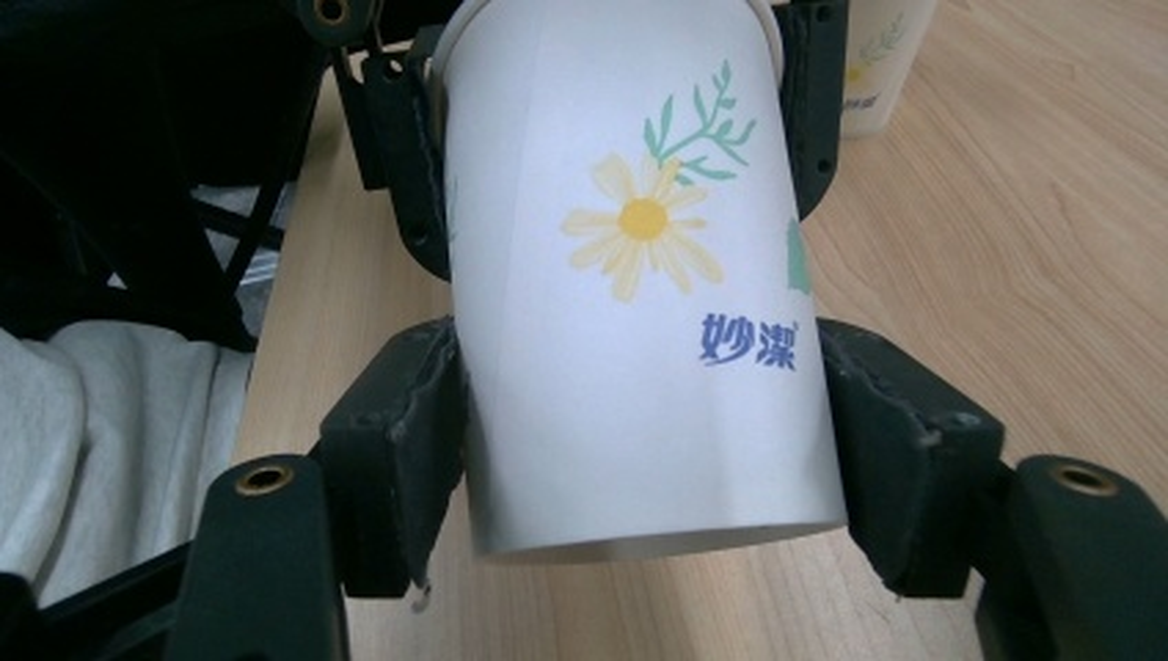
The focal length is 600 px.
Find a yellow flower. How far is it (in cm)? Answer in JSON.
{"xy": [637, 235], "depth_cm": 7.6}
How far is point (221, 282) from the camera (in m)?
0.413
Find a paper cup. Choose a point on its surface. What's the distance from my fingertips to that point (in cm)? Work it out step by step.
Where the fingertips would meet: at (630, 365), depth ≈ 11.2 cm
Paper cup: at (651, 444), depth ≈ 7.0 cm
Ahead = object depth − fingertip depth = 7.0 − 11.2 = -4.2 cm
Right of the fingertips ≈ -0.1 cm
Down from the fingertips ≈ 0.7 cm
Distance = √(ahead² + right² + down²) = √((-4.2)² + (-0.1)² + 0.7²) = 4.3 cm
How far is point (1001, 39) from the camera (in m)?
0.324
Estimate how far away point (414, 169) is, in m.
0.113
